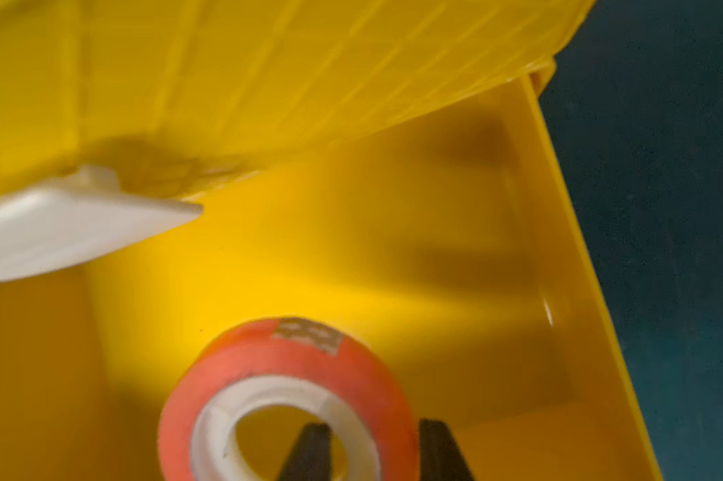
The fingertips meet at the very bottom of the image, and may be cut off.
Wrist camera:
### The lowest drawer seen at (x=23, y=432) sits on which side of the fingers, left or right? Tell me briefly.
Left for the lowest drawer seen at (x=23, y=432).

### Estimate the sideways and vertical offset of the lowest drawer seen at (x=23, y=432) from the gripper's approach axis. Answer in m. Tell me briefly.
It's 0.111 m left and 0.043 m down.

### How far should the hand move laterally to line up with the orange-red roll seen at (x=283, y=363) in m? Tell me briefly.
0.015 m left or so.

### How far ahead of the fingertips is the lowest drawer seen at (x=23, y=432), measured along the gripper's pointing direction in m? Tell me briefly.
About 0.037 m.

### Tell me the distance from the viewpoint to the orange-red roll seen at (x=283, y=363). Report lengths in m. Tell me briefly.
Approximately 0.085 m.

